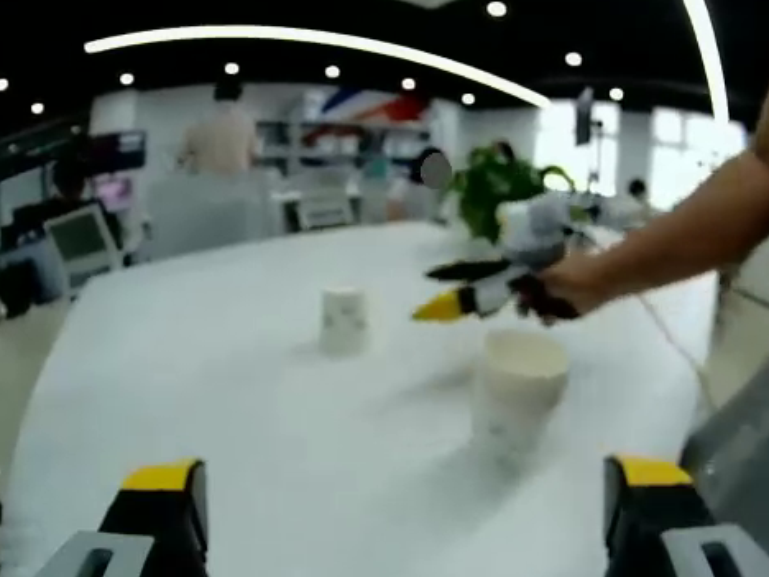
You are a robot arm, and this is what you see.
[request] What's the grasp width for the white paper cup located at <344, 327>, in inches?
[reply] 2.2 in.
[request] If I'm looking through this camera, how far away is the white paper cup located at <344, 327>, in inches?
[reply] 16.9 in.
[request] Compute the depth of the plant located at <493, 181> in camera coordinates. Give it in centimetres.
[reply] 75.7 cm.
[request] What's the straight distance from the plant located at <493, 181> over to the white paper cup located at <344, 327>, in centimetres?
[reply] 54.7 cm.
